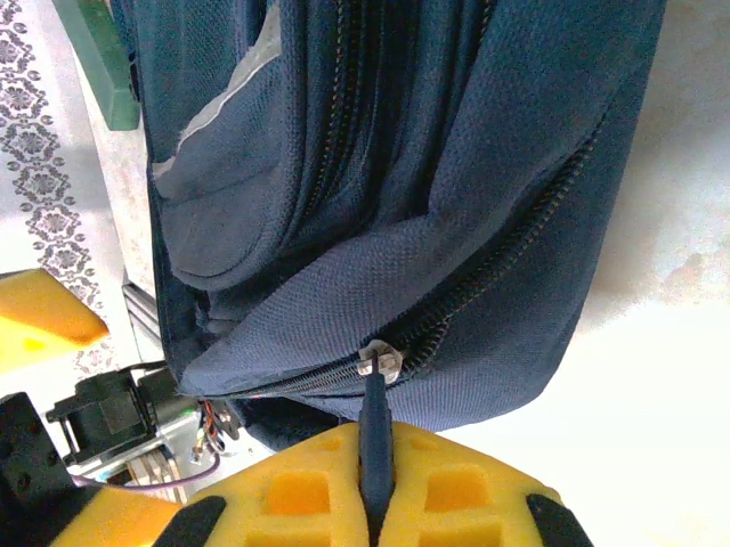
Q1. What's the distance between the spot at (667, 359) and the spot at (634, 357)? (in centimetres) Roughly is fine.
A1. 1 cm

Q2. What's the distance between the spot at (88, 237) and the spot at (282, 488)?
A: 79 cm
B: 157 cm
C: 111 cm
A2. A: 79 cm

Q3. What's the distance between the spot at (633, 172) and the spot at (650, 292)?
A: 8 cm
B: 4 cm
A3. B: 4 cm

Q4. please estimate depth for the spot at (667, 359)
A: 8 cm
B: 15 cm
A4. B: 15 cm

Q5. Depth of the spot at (115, 308) from the viewer?
A: 78 cm
B: 51 cm
A5. A: 78 cm

Q6. Which is more close to camera, the spot at (282, 488) or the spot at (88, 237)?
A: the spot at (88, 237)
B: the spot at (282, 488)
A6. B: the spot at (282, 488)

